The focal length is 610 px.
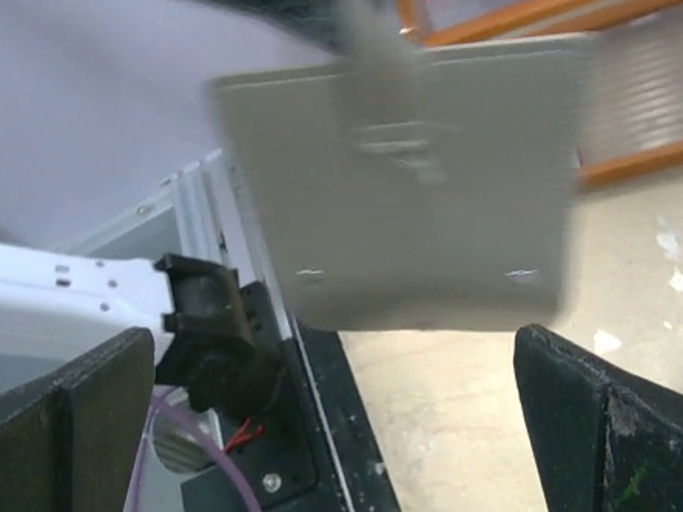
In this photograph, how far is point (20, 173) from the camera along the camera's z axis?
0.626 m

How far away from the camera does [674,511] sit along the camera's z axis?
3.10 inches

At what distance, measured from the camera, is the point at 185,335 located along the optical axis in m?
0.377

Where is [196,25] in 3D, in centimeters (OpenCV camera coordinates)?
(-13.6, -21.6, 57.1)

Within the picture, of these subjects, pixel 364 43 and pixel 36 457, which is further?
pixel 364 43

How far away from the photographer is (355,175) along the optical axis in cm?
16.9

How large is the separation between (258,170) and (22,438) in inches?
3.88

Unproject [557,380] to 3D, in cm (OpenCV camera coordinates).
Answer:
(4.3, 2.5, 12.1)

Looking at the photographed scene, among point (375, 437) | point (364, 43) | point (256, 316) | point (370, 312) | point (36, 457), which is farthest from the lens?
point (256, 316)

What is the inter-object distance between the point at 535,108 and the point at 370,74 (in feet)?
0.144

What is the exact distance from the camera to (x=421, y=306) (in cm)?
19.3

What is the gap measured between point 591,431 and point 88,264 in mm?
328

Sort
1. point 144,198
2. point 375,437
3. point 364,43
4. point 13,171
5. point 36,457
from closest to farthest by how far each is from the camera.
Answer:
1. point 36,457
2. point 364,43
3. point 375,437
4. point 13,171
5. point 144,198

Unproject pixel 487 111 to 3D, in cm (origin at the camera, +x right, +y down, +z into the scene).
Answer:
(3.8, -3.7, 15.9)

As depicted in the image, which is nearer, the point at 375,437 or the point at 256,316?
the point at 375,437

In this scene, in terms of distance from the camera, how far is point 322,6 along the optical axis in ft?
0.486

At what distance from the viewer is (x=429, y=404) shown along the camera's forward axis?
451mm

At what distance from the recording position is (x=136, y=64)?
1.903 ft

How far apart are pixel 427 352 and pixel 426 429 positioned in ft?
0.200

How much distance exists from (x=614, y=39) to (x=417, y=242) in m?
0.476

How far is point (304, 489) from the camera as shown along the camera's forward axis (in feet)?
1.471

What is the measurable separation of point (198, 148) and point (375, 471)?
0.408 metres

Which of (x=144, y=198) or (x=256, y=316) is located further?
(x=144, y=198)
